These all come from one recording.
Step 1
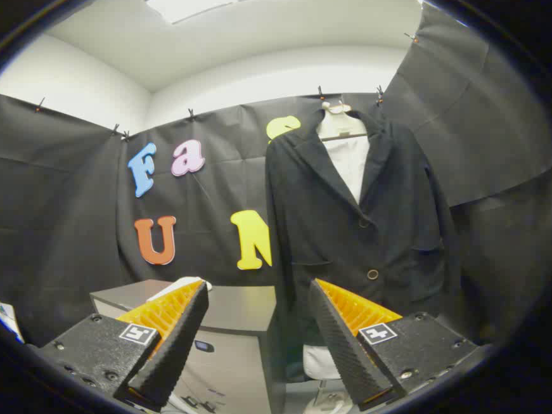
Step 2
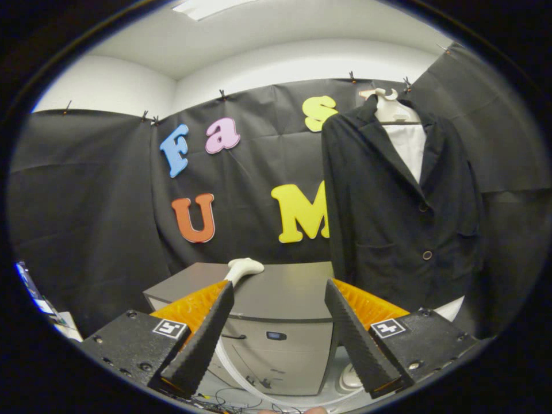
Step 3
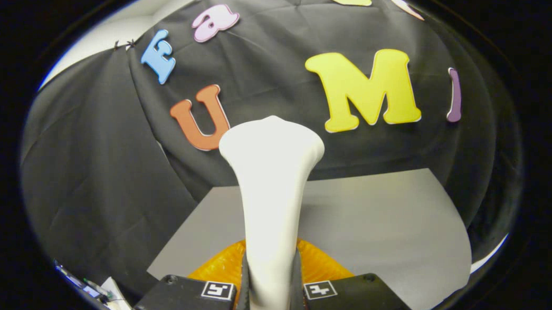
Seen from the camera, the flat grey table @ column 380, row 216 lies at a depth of 8.8 inches.
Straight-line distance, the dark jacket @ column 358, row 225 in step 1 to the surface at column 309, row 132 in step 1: 11.7 inches.
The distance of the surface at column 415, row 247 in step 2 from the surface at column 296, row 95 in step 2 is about 39.4 inches.
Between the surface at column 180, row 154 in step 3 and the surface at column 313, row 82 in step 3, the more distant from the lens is the surface at column 180, row 154 in step 3.
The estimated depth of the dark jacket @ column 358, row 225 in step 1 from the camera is 17.1 inches.
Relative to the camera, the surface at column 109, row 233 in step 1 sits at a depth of 35.1 inches.
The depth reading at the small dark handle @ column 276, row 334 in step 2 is 12.2 inches.
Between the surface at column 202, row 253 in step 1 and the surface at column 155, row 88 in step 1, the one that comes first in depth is the surface at column 202, row 253 in step 1.
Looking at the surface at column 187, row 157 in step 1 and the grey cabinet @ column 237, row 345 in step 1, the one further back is the surface at column 187, row 157 in step 1.
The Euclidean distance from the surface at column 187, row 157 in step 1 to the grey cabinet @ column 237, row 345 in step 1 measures 41.8 inches.
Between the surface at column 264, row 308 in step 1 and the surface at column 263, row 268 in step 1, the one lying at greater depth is the surface at column 263, row 268 in step 1.
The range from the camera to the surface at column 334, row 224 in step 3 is 9.5 inches.
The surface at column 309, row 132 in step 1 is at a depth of 19.7 inches.
